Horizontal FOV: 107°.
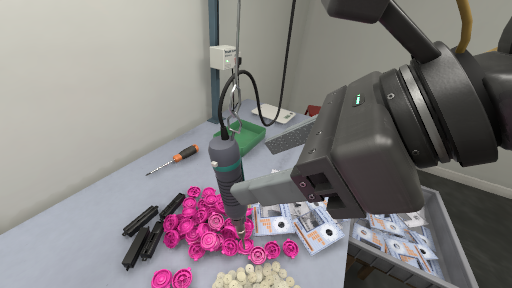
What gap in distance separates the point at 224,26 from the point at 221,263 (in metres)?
0.956

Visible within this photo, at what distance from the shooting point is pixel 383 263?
544 millimetres

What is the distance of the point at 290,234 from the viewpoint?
500 mm

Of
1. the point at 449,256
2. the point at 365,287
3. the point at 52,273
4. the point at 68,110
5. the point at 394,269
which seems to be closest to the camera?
the point at 52,273

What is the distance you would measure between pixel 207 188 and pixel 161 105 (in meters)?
0.388

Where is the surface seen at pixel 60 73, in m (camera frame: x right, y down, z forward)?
(-0.466, -0.168, 0.453)

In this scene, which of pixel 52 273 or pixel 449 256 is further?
pixel 449 256

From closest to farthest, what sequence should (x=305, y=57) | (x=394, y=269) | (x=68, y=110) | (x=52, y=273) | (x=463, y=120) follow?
1. (x=463, y=120)
2. (x=52, y=273)
3. (x=68, y=110)
4. (x=394, y=269)
5. (x=305, y=57)

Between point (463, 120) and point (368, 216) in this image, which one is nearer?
point (463, 120)

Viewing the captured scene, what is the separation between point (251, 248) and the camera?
44.4cm

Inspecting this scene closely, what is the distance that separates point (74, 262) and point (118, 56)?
525mm

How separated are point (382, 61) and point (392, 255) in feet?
6.080

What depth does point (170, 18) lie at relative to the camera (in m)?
0.651

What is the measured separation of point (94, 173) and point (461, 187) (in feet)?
9.510

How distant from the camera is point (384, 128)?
0.284 ft

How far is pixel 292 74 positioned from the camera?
7.057 ft

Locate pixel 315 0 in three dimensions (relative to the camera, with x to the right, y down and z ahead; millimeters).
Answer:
(575, -1388, 1836)

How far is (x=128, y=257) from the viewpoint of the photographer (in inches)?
15.66

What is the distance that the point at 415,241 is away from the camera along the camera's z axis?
635 millimetres

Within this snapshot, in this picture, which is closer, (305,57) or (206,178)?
(206,178)

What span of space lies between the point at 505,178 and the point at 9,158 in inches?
126.76

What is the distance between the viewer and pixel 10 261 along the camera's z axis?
39.0 cm

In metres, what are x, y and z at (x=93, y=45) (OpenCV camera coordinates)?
(-0.420, -0.254, 0.490)
